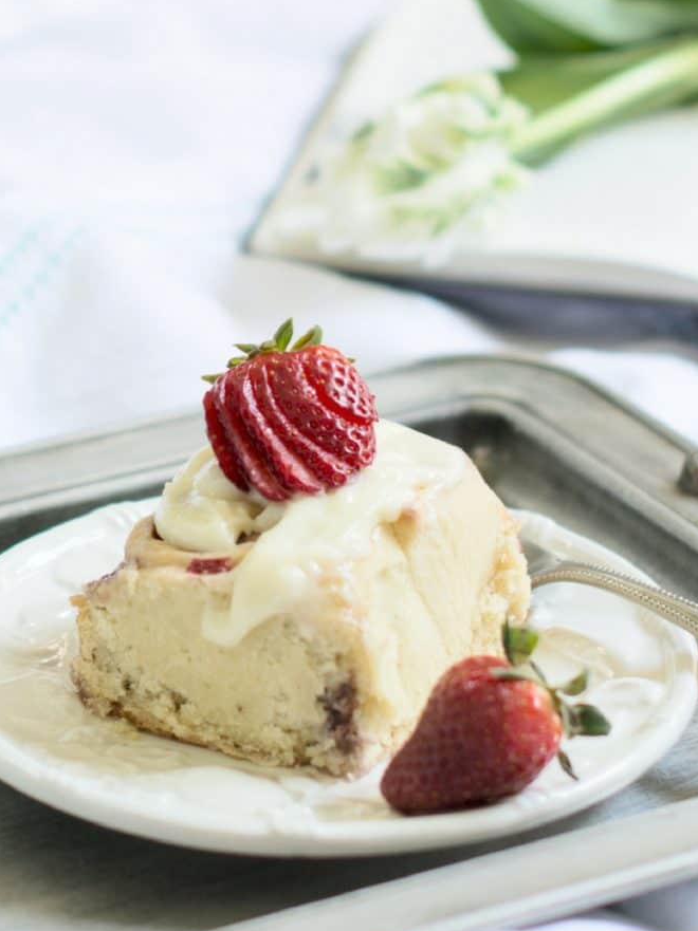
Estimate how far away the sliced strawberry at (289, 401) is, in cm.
74.1
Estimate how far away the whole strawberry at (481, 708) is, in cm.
68.9
